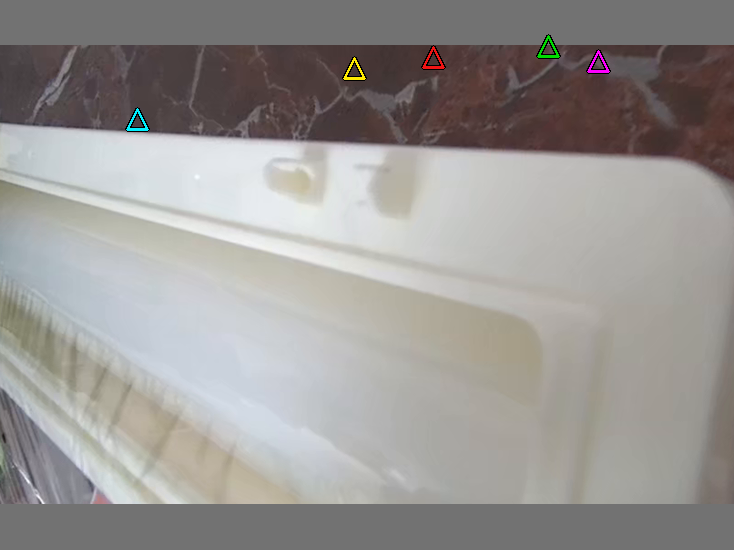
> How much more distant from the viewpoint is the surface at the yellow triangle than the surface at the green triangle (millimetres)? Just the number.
60
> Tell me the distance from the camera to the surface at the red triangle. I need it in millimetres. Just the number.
194
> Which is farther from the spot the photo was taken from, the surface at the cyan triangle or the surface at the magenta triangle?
surface at the cyan triangle
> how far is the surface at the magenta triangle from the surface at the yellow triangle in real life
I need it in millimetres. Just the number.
97
